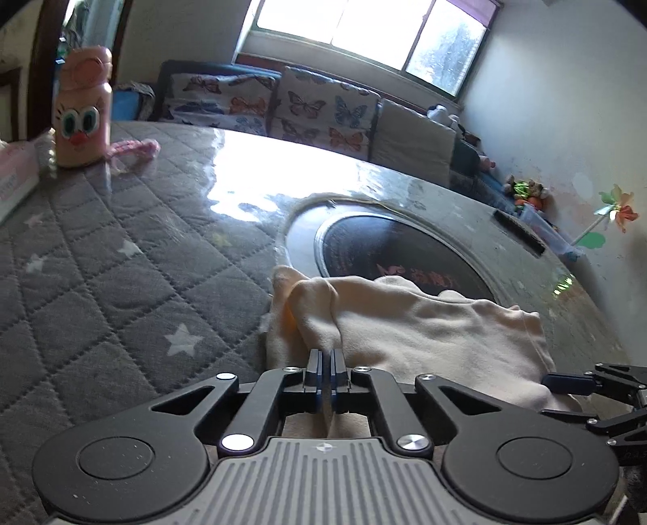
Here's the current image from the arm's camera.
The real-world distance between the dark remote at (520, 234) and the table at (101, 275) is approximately 78 cm.
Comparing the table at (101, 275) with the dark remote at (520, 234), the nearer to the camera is the table.
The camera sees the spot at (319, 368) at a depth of 12 cm.
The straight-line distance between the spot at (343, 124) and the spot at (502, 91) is 166 cm.
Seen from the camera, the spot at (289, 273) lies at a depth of 20 cm.
